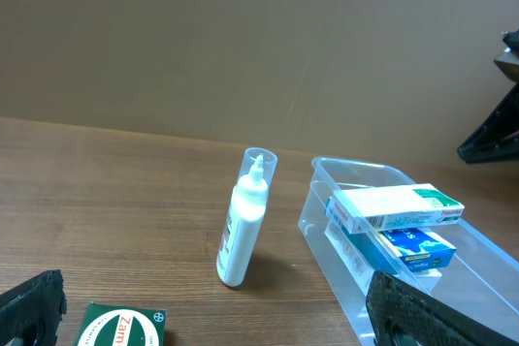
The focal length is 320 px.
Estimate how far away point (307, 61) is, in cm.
56.5
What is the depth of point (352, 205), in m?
0.319
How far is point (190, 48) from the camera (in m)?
0.526
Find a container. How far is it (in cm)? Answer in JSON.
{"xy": [333, 246], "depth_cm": 34.6}
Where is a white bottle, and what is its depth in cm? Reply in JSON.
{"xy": [241, 228], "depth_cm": 27.6}
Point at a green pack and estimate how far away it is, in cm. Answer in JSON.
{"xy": [122, 329], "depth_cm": 22.8}
